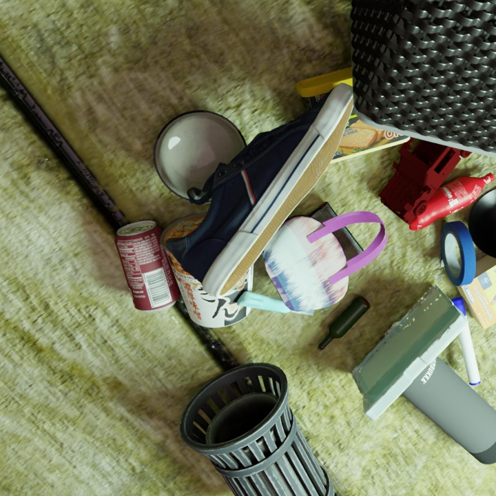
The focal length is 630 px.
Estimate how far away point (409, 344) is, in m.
0.909
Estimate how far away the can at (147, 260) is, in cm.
84.6
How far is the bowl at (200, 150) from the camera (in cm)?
81.2
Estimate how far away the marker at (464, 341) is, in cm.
99.7
